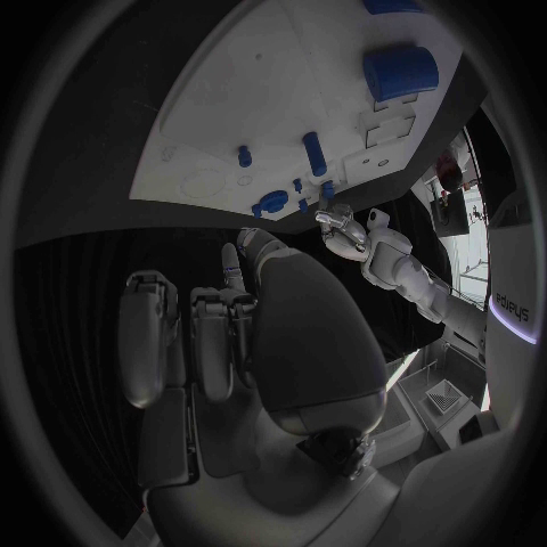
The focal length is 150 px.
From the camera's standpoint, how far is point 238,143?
0.126m

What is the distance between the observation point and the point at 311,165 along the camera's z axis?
14.0 centimetres

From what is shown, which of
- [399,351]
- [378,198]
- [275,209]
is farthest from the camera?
[399,351]

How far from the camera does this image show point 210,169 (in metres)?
0.166

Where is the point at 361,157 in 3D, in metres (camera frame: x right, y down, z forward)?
(0.155, -0.155, 0.200)

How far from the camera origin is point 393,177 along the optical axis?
1.006 feet

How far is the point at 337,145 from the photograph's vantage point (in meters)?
0.178

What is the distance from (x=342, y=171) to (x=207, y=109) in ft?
0.856

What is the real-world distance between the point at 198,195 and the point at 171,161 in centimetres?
8.4

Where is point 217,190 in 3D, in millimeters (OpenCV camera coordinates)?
(-81, -103, 218)

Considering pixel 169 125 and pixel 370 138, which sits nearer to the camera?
pixel 169 125

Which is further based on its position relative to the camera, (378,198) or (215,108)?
(378,198)

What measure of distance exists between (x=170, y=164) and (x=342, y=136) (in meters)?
0.215

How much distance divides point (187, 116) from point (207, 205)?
18.2cm

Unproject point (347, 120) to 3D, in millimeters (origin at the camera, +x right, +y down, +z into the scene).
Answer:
(93, -146, 132)

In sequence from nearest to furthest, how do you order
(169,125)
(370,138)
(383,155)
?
(169,125) < (370,138) < (383,155)

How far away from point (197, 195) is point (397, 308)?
4.666 feet

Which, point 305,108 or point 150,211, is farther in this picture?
point 150,211

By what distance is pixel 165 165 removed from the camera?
13.0 centimetres

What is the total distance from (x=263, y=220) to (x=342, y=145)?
0.996 feet

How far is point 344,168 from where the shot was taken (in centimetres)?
23.8

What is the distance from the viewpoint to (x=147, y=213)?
20.0 cm

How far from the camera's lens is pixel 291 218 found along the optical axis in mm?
540
